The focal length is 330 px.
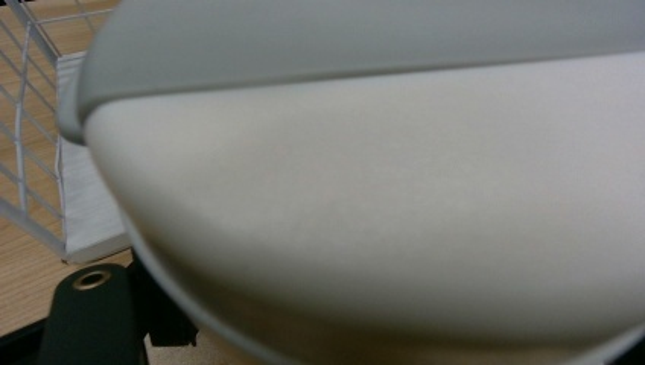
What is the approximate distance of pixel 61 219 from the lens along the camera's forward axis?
0.141 meters

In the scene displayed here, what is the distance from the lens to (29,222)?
0.115 meters

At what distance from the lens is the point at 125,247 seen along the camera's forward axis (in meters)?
0.145

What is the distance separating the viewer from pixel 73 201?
0.478 ft

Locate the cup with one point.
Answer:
(381, 189)

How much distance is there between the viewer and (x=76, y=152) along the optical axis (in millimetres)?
163

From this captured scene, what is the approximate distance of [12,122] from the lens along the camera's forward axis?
19.3 cm

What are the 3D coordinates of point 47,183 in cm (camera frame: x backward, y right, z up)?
(-16.9, -14.2, 0.0)

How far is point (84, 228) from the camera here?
0.138 m

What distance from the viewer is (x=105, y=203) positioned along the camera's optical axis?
0.476 ft
